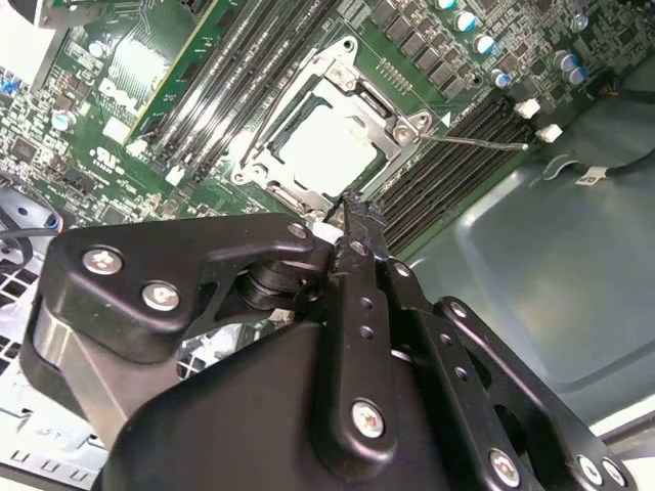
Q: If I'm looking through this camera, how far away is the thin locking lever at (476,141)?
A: 224 mm
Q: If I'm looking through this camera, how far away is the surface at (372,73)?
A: 207 mm
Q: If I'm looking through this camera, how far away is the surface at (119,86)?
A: 209 mm
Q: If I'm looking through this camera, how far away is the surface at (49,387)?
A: 76 mm
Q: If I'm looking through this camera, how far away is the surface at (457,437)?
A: 68 mm
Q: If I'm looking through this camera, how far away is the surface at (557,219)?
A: 200 mm
